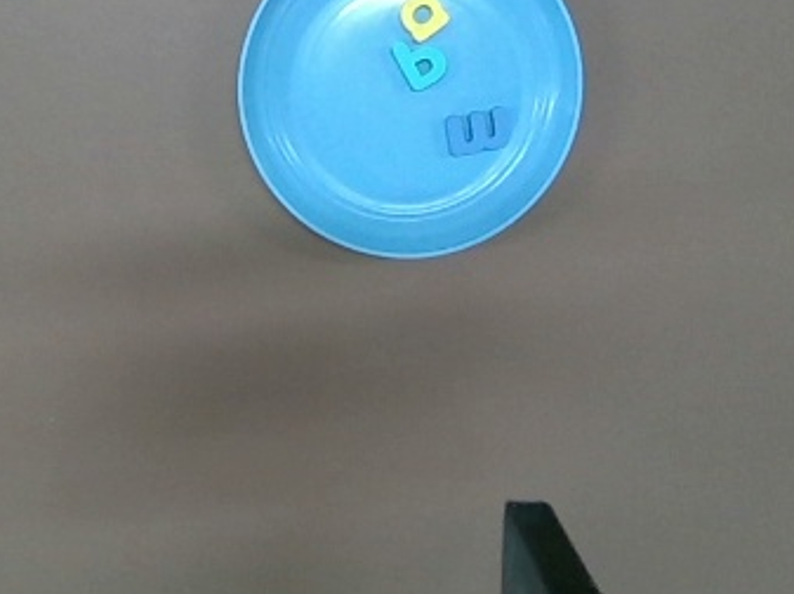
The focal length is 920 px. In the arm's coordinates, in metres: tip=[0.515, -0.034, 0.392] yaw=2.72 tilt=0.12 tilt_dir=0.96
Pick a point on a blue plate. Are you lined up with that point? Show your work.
Blue plate: pixel (411, 62)
Where the gripper would land: (291, 154)
Error right in the image ≈ 0.071 m
Error up in the image ≈ 0.052 m
Image right, in the arm's axes = (cos(yaw), sin(yaw)) = (cos(2.72), sin(2.72)) = (-0.912, 0.409)
Image up, in the arm's axes = (-sin(yaw), cos(yaw)) = (-0.409, -0.912)
Move = error right × image right + error up × image up = 0.071 × (-0.912, 0.409) + 0.052 × (-0.409, -0.912) = (-0.086, -0.018) m
Target = tip + move = (0.515, -0.034) + (-0.086, -0.018) = (0.429, -0.052) m
Distance to move = √((-0.086)² + (-0.018)²) = 0.088 m
Lined up (within 0.02 m)? 0.088 ≥ 0.02, so no
